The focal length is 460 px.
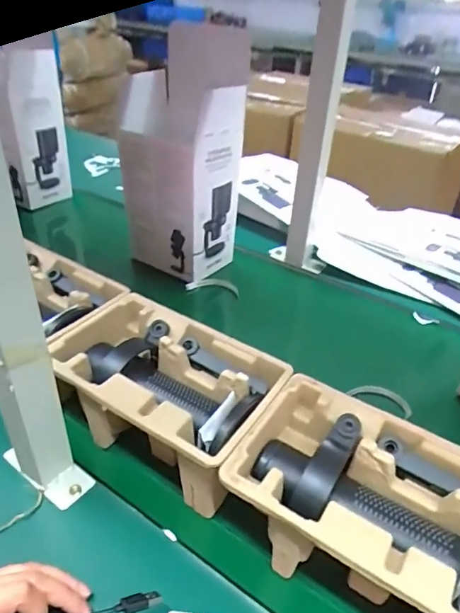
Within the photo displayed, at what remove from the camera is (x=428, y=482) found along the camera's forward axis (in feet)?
1.273

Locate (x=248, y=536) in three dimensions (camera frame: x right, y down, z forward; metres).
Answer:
(0.018, 0.216, 0.427)

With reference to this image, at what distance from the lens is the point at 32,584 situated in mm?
338

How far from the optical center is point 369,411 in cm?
42.3

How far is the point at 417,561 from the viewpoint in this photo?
0.313m

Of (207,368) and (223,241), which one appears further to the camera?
(223,241)

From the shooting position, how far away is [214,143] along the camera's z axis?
2.149 feet

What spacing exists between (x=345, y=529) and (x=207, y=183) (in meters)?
0.518

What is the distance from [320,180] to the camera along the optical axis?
2.360 feet

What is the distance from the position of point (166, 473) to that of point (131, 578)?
105 mm

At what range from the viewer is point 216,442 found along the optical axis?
1.346 feet

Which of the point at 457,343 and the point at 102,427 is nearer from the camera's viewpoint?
the point at 102,427

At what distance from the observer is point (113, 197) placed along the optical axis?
1.113m

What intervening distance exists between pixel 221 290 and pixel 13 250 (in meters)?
0.476

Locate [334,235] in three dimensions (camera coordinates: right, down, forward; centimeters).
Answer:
(18.8, -12.8, 81.8)

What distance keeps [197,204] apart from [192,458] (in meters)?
0.408

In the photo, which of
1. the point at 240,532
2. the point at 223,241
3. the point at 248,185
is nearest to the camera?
the point at 240,532

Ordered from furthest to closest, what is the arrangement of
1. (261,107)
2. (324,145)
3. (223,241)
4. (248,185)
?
(261,107)
(248,185)
(223,241)
(324,145)

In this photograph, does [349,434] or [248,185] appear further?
[248,185]

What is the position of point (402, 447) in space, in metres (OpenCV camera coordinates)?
(0.151, 0.123, 0.399)

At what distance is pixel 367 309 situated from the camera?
2.352 ft

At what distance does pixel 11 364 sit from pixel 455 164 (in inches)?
55.56

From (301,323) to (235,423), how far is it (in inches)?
14.36
